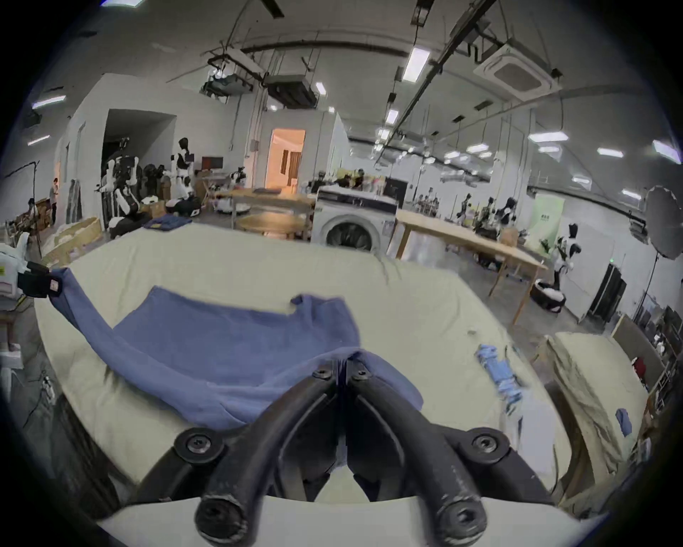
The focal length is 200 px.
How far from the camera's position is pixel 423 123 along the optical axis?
21.727ft

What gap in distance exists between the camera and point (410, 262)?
40.98 inches

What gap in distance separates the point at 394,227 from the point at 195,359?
1.423 meters

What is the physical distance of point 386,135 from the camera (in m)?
7.010

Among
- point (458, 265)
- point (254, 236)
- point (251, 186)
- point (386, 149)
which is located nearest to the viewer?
point (254, 236)

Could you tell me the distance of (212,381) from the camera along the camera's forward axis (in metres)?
0.289

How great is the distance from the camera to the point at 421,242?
4.331 metres

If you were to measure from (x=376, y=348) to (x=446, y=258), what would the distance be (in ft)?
11.829

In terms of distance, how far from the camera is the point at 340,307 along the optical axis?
548 millimetres

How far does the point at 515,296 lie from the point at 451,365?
10.735 ft

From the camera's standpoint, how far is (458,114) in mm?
5811

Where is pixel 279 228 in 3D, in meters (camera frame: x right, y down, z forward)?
(-0.557, -0.399, 1.723)

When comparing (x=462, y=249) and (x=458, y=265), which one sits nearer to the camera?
(x=458, y=265)

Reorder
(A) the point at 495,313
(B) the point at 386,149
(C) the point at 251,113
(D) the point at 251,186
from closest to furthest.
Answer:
1. (A) the point at 495,313
2. (C) the point at 251,113
3. (D) the point at 251,186
4. (B) the point at 386,149

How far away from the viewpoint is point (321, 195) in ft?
4.509

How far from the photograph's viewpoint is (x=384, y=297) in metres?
0.684

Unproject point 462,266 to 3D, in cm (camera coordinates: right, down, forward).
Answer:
(220.5, -13.5, 327.6)

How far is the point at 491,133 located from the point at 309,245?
26.279 feet

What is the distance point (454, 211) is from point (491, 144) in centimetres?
301.8

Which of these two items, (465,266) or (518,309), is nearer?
(518,309)

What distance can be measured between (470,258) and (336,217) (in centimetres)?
379.2

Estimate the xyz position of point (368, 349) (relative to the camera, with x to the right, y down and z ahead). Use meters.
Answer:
(0.063, 0.180, 0.457)

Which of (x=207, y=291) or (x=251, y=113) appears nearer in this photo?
(x=207, y=291)
